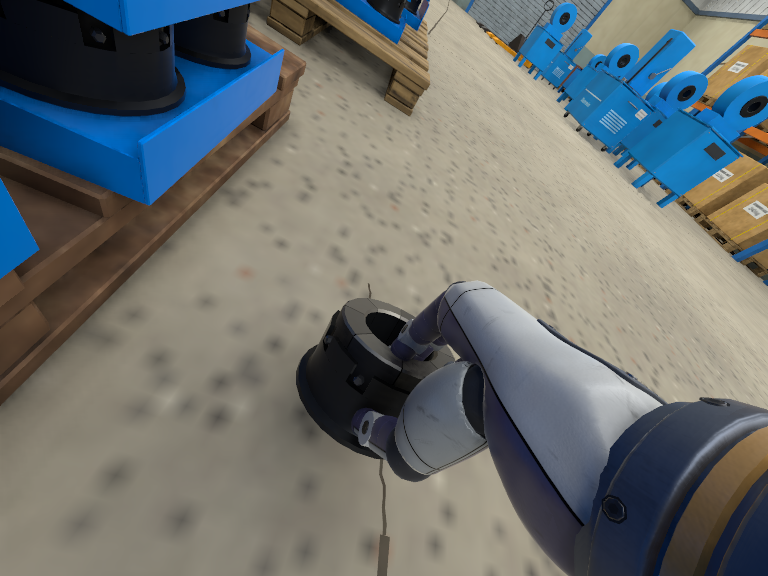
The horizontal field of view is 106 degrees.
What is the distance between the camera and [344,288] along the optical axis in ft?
1.206

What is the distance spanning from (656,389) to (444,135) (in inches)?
34.09

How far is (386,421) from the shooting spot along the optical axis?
0.138m

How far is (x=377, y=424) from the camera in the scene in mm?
140

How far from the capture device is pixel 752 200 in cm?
428.5

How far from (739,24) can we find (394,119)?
40.482ft

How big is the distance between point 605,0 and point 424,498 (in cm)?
1373.1

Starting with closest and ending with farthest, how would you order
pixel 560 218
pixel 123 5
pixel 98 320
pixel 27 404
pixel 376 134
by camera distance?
pixel 123 5
pixel 27 404
pixel 98 320
pixel 376 134
pixel 560 218

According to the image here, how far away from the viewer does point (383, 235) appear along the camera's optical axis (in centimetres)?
47.0

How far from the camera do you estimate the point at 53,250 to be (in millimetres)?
171

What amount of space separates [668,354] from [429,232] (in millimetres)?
778

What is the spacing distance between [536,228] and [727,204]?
6295 mm

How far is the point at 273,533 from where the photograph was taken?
8.16 inches

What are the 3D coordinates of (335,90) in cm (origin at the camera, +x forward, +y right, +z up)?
(70.9, -11.9, 48.5)

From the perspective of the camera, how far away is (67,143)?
165 millimetres

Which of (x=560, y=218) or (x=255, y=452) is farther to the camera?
(x=560, y=218)

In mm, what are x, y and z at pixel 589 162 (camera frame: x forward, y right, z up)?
(2381, 1695, 1035)

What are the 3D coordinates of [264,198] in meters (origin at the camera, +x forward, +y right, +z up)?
(0.389, -0.161, 0.121)

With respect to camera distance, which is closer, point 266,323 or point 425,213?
point 266,323

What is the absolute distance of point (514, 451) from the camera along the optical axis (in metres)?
0.069

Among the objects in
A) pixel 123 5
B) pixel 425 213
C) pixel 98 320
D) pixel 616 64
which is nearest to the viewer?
pixel 123 5

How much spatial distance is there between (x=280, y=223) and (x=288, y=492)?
0.294 metres

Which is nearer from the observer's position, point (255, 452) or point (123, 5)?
point (123, 5)
